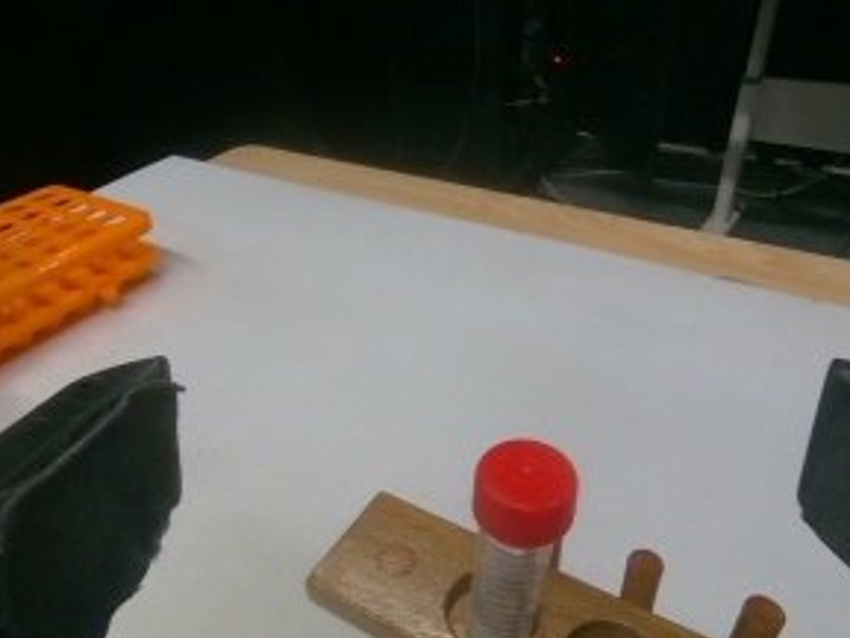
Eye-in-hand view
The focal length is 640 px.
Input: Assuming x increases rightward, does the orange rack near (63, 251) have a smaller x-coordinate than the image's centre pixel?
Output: yes
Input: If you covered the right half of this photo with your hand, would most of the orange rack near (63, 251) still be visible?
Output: yes
